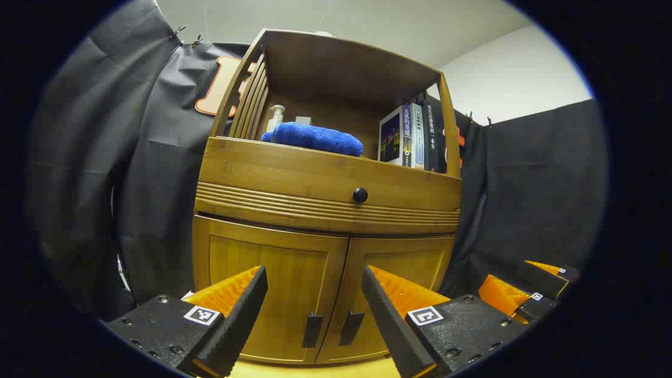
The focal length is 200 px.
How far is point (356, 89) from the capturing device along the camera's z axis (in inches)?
25.45

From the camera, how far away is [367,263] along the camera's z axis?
328mm

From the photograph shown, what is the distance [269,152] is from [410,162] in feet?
1.227

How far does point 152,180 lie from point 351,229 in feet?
2.036

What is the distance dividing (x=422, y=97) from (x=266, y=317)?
0.799 metres

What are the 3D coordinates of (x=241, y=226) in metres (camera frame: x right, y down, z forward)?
(-0.145, 0.068, 0.273)

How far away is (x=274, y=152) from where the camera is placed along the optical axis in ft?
0.968

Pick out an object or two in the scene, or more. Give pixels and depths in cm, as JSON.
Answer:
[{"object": "blue towel", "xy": [314, 138], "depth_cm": 34.1}, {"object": "shoe cabinet", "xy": [326, 200], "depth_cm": 30.8}, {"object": "round black knob", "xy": [361, 195], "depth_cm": 31.4}]

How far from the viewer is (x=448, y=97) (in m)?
0.433

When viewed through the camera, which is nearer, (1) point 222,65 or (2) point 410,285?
(2) point 410,285

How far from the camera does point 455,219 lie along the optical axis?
1.201 ft

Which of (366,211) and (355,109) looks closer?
(366,211)

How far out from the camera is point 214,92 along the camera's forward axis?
22.74 inches

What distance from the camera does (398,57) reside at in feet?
1.403

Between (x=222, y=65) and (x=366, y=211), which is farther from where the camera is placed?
(x=222, y=65)

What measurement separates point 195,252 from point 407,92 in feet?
2.604

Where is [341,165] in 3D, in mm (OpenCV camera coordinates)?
(9, -43, 317)

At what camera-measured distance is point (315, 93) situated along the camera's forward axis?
70.9 centimetres
